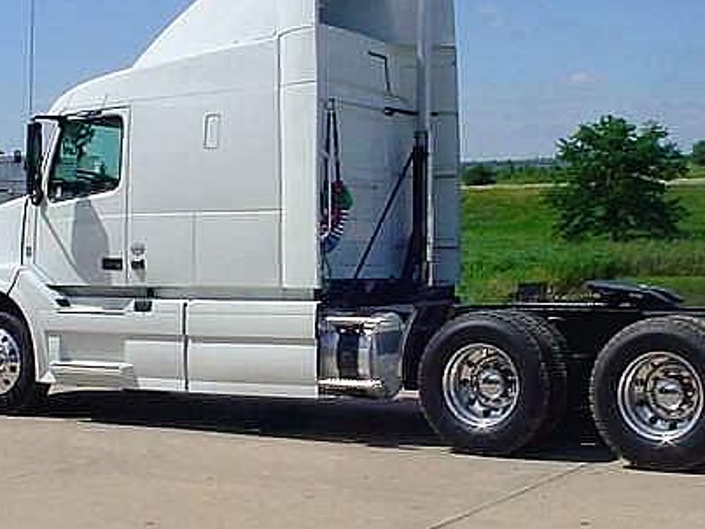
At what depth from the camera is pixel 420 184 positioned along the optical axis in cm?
1311

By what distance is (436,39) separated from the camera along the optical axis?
1320 cm

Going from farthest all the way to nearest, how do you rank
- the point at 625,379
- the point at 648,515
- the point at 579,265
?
the point at 579,265 → the point at 625,379 → the point at 648,515

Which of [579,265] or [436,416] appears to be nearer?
[436,416]

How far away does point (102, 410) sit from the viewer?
14.1 metres

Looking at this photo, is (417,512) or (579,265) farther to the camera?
(579,265)

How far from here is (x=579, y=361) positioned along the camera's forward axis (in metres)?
11.0

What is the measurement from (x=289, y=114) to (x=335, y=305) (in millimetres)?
1576

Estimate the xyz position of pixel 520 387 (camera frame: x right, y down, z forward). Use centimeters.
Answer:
(121, 89, 1079)

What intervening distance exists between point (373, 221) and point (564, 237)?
51060 mm

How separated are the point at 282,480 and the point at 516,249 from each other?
43.2 meters

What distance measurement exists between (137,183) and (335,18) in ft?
7.23

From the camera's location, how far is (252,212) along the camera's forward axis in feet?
39.4

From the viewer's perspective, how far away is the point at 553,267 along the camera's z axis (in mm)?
40548

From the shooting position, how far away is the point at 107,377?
1273cm

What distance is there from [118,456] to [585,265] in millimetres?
32316

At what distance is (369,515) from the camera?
8.90 metres

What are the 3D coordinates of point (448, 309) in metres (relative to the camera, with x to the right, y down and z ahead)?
(0.78, 0.36, 12.10)

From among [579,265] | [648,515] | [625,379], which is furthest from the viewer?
[579,265]

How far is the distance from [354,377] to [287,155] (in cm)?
184

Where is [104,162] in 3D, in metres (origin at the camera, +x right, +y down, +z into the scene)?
(-2.15, -0.89, 12.95)

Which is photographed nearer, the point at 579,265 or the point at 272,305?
the point at 272,305

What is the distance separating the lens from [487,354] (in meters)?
11.0
